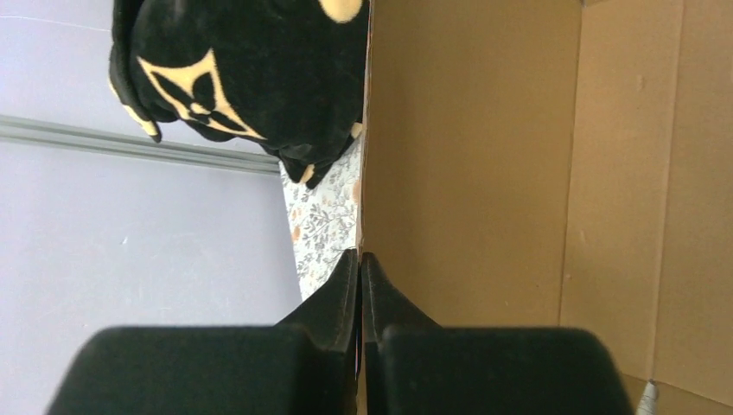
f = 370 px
Question: Report the depth value at the spot at (x=446, y=70). Roughly is fine.
Answer: Around 22 centimetres.

Question: Between the spot at (x=530, y=386) and the spot at (x=174, y=115), what's closest to the camera?
Answer: The spot at (x=530, y=386).

Question: Depth estimate for the spot at (x=290, y=285), please. Roughly is fine.
Answer: Around 71 centimetres.

Question: Along the viewing direction, how far away is the spot at (x=570, y=170)? Roughly is fine.
Answer: Around 26 centimetres.

Question: Is the distance from the camera to the spot at (x=636, y=35) smaller than the distance from the camera to the spot at (x=279, y=95)? Answer yes or no.
Answer: Yes.

Question: Length of the straight line joining the spot at (x=570, y=170) and the spot at (x=290, y=285)? Roughly is fine.
Answer: Around 56 centimetres.

